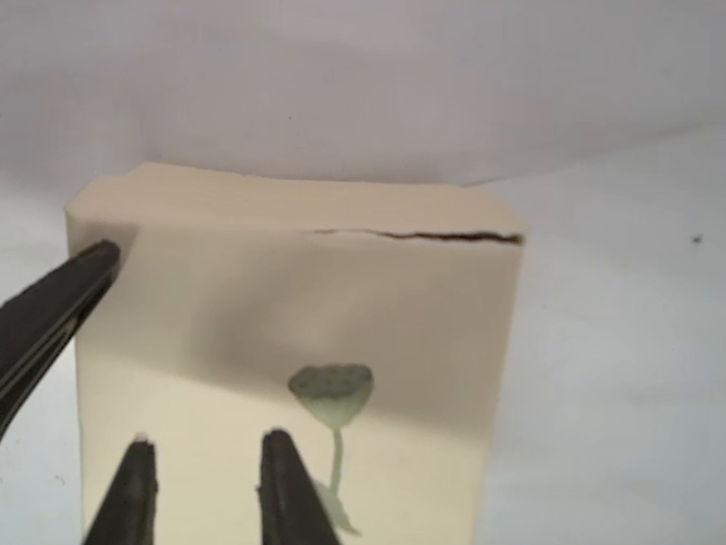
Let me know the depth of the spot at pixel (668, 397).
That's 0.173 m.
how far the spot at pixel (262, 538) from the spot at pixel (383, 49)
Approximately 0.108 m.
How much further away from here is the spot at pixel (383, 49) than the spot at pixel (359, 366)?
0.038 m, approximately.
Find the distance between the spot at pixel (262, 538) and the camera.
The depth is 0.091 m.
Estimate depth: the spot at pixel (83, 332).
About 0.101 m.
